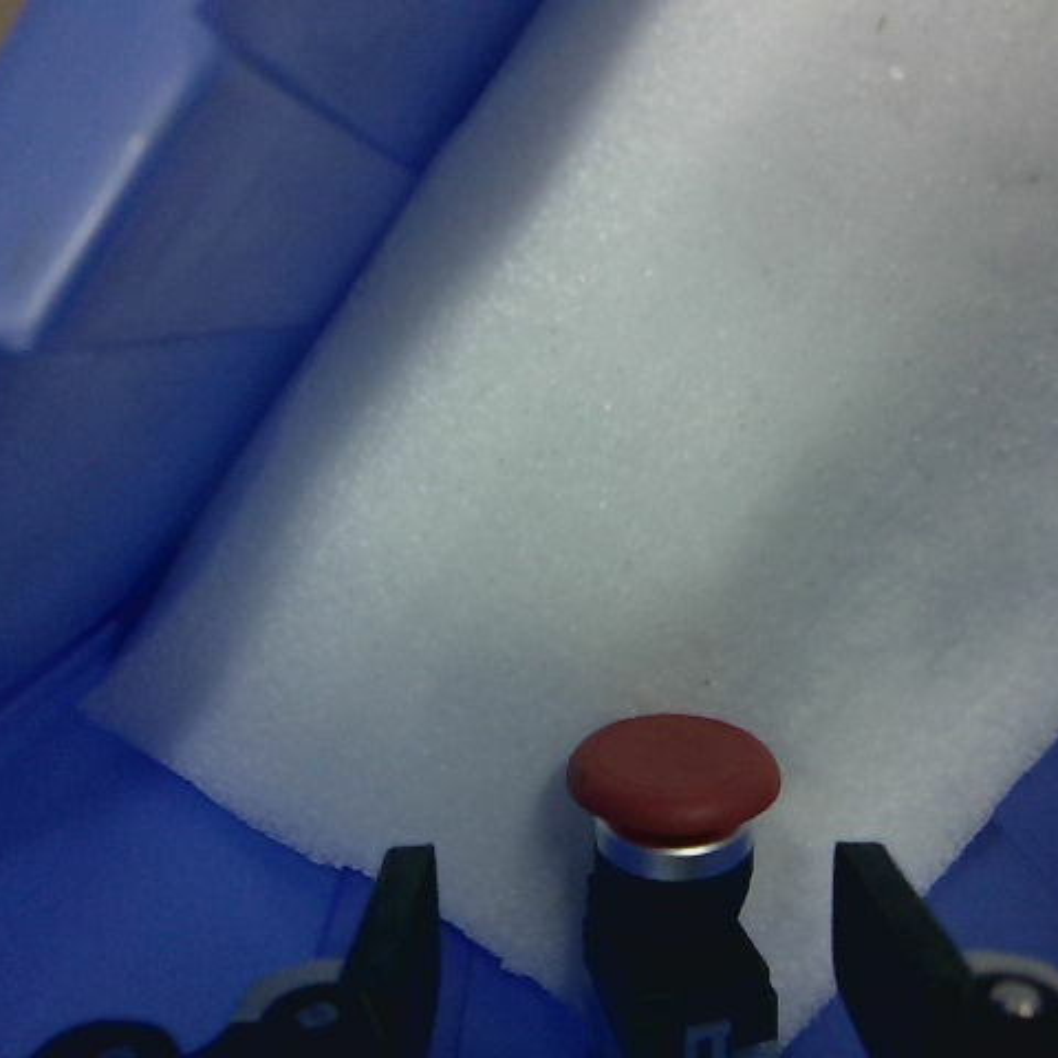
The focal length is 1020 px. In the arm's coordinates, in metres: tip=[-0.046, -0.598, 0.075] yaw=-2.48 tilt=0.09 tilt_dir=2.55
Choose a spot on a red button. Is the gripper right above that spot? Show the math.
Red button: pixel (673, 776)
Spot straight below the gripper: (620, 835)
Error right in the image: about 0.010 m
Error up in the image: about 0.008 m
Image right, in the arm's axes = (cos(yaw), sin(yaw)) = (cos(-2.48), sin(-2.48)) = (-0.789, -0.614)
Image up, in the arm's axes = (-sin(yaw), cos(yaw)) = (0.614, -0.789)
Move = error right * image right + error up * image up = 0.010 * (-0.789, -0.614) + 0.008 * (0.614, -0.789) = (-0.003, -0.012) m
New position = tip + move = (-0.046, -0.598) + (-0.003, -0.012) = (-0.049, -0.610) m
Length of the move = sqrt((-0.003)^2 + (-0.012)^2) = 0.012 m
Lined up (within 0.02 m)? 0.012 < 0.02, so yes
